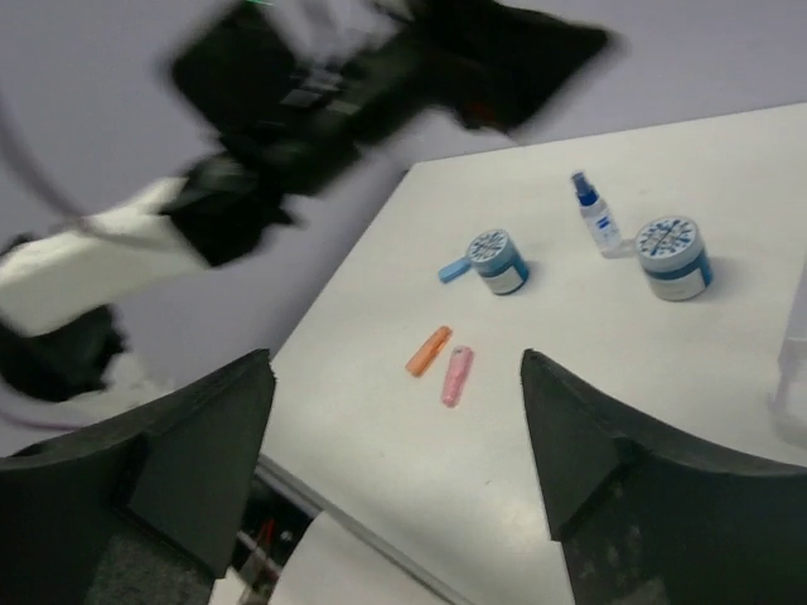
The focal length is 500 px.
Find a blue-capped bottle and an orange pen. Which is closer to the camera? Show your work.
Blue-capped bottle: pixel (598, 217), depth ≈ 58.7 cm
Orange pen: pixel (426, 353), depth ≈ 70.0 cm
Comparison: 58.7 < 70.0
Closer to the camera: blue-capped bottle
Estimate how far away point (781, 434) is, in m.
0.406
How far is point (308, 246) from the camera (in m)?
1.039
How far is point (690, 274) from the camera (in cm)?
50.9
